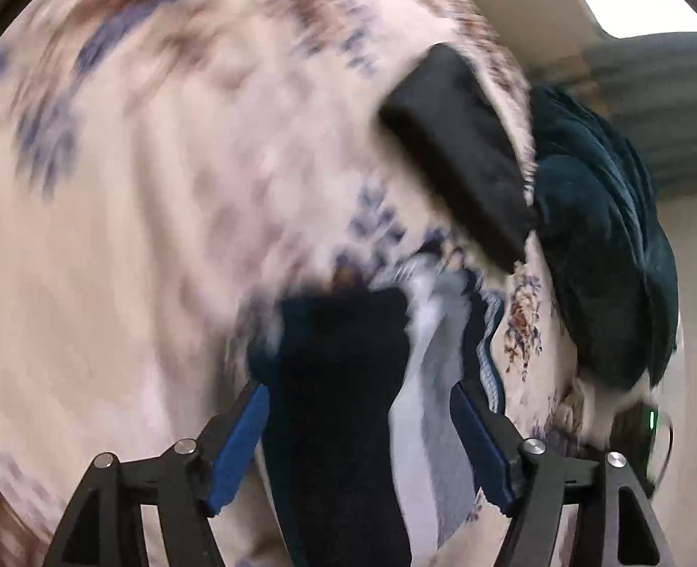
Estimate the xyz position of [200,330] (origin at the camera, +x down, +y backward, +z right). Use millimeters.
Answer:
(29, -180, -95)

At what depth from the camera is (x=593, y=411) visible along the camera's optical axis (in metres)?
0.65

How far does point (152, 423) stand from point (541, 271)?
0.69 metres

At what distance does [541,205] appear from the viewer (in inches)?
21.62

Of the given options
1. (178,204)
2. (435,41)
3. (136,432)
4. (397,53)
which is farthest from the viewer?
(435,41)

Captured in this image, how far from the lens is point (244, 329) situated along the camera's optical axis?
198mm

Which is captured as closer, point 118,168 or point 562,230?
point 118,168

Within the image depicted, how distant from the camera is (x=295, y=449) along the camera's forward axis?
0.569 ft

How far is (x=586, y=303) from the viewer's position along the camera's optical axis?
0.59 metres

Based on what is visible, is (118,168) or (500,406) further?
(500,406)

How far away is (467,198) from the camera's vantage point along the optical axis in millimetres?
354

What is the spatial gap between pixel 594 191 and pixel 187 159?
0.73 m

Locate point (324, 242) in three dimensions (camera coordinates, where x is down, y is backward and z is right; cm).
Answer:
(-3.3, -24.5, -1.9)

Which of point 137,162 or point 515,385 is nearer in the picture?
point 137,162

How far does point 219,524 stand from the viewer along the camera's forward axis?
0.15 metres

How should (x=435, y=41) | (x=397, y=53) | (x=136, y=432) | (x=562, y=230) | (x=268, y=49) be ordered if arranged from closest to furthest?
1. (x=136, y=432)
2. (x=268, y=49)
3. (x=397, y=53)
4. (x=435, y=41)
5. (x=562, y=230)

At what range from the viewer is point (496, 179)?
0.39 meters

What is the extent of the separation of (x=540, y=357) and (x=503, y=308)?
0.704 feet

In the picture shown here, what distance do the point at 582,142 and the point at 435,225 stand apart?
0.61 metres

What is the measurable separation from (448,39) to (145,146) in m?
0.65

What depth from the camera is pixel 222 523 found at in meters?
0.15

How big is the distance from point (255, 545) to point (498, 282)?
446mm

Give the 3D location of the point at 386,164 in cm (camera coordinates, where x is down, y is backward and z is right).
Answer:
(-12.3, -29.9, 3.8)
